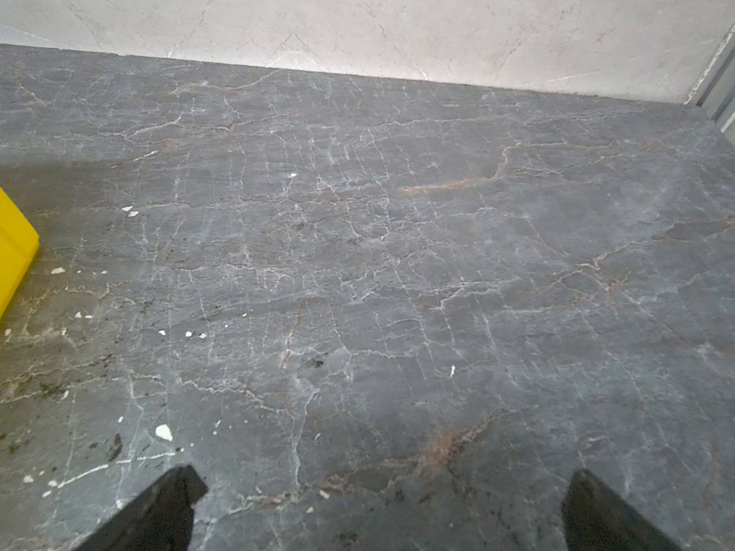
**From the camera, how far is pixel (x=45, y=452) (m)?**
0.165m.

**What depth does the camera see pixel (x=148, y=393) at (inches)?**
7.1in.

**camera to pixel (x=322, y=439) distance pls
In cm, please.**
16.8cm.

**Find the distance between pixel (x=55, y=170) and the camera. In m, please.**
0.273m.

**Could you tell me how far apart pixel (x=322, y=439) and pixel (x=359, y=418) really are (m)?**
0.018m.

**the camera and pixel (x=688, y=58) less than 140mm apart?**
No.

